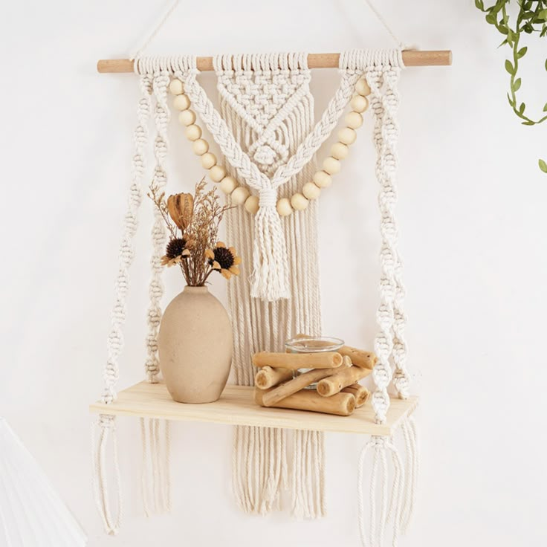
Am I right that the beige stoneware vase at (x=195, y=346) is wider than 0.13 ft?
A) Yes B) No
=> A) Yes
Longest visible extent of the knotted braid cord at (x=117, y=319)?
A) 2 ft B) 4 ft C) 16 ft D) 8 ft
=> A) 2 ft
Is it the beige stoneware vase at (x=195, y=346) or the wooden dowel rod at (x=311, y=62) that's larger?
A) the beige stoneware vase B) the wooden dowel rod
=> B) the wooden dowel rod
